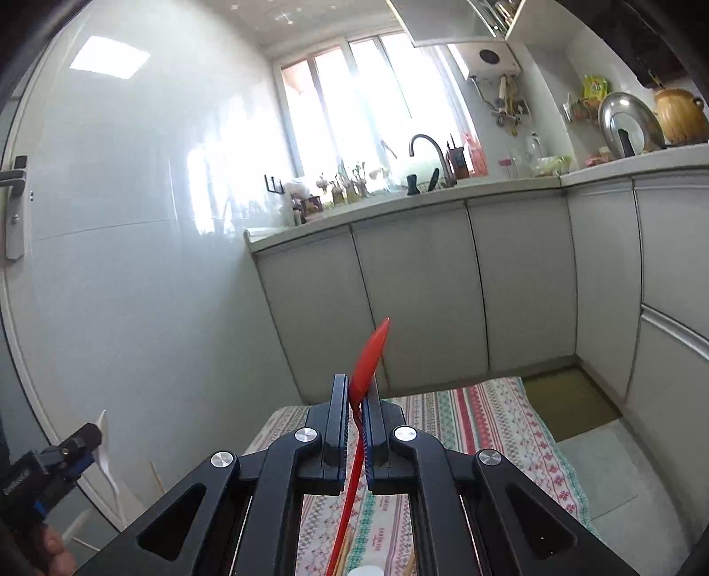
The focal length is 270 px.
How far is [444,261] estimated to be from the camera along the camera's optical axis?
88.6 cm

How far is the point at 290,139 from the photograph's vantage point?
58.46 inches

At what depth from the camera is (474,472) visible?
0.064 metres

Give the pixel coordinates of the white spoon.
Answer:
[104, 448]

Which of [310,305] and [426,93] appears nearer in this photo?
[310,305]

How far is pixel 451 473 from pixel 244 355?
36.09 inches

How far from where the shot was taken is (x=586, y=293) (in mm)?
726

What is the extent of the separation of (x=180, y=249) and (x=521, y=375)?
129.6 cm

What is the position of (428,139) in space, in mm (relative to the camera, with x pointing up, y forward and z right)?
(816, 1082, 345)

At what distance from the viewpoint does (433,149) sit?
3.660 ft

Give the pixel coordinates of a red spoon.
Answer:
(370, 355)

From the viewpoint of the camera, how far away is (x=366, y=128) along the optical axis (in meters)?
1.410

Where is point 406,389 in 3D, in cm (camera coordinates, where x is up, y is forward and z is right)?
(-31.5, 105.8, 20.1)

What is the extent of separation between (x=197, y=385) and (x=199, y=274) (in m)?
0.331

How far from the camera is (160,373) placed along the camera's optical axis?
0.532 meters

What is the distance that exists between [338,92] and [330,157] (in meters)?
0.498

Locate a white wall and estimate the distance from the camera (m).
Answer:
(133,222), 0.492 m

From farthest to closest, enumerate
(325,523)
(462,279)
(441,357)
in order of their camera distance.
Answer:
(441,357)
(462,279)
(325,523)

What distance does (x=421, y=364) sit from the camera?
1013 mm
